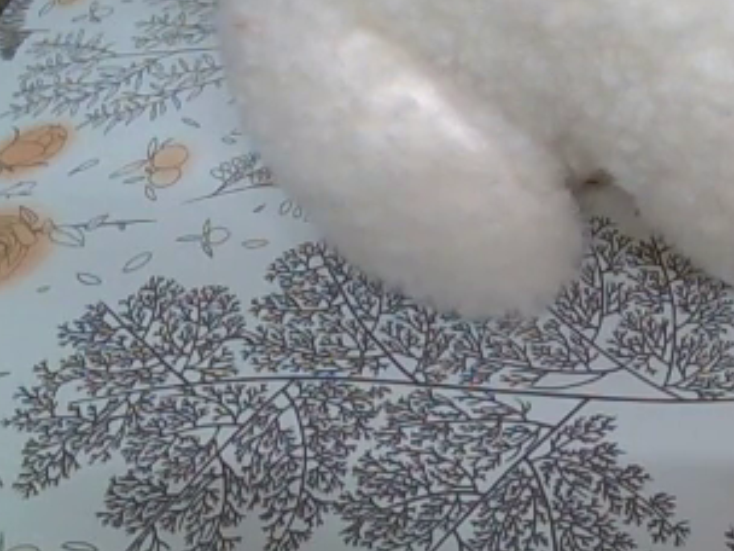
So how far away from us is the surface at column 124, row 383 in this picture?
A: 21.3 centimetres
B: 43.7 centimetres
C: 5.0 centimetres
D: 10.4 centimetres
A
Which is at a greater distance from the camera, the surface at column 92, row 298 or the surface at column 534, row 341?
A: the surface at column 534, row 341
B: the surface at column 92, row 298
B
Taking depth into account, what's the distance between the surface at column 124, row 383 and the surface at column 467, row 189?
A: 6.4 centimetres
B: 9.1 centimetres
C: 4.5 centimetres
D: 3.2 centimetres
B
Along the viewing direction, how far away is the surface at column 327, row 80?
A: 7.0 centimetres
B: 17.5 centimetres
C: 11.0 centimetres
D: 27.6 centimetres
B
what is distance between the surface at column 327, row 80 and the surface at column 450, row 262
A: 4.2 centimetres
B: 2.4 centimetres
A
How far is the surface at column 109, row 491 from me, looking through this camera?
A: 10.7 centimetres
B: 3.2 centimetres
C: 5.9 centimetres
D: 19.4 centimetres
D
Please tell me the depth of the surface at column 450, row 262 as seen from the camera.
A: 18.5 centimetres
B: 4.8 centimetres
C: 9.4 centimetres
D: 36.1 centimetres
A
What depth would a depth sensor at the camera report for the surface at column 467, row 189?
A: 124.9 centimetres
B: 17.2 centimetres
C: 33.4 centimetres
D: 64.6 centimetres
B
